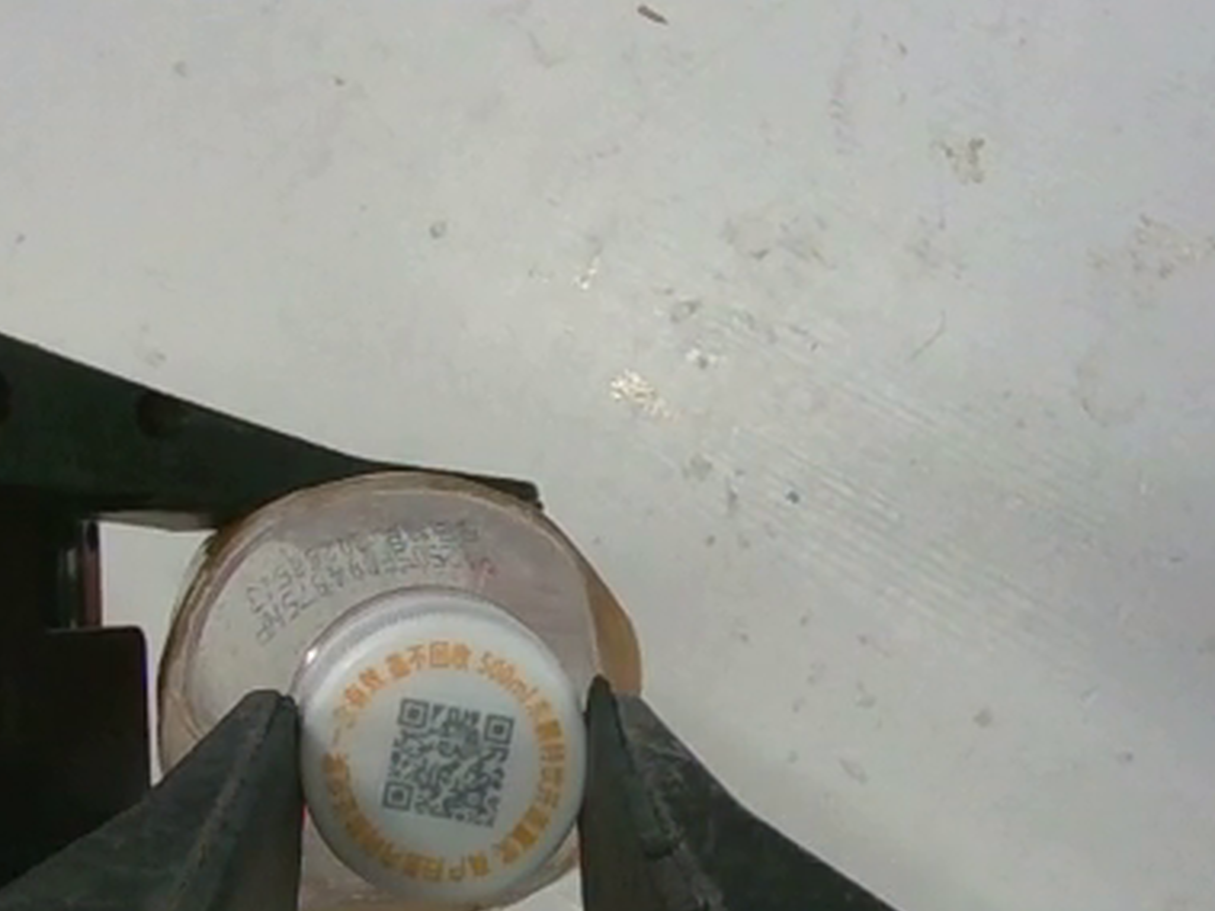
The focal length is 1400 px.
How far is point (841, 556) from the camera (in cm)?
46.8
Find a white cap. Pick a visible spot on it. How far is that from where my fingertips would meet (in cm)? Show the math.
Where the fingertips would meet: pixel (436, 704), depth ≈ 14.9 cm
White cap: pixel (431, 688), depth ≈ 13.9 cm
Ahead = object depth - fingertip depth = 13.9 - 14.9 = -1.0 cm
Right of the fingertips ≈ 0.0 cm
Down from the fingertips ≈ -0.3 cm
Distance = √(ahead² + right² + down²) = √((-1.0)² + 0.0² + (-0.3)²) = 1.0 cm
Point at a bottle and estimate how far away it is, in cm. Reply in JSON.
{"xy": [392, 598], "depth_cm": 14.4}
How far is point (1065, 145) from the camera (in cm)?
45.9
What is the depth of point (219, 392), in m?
0.549
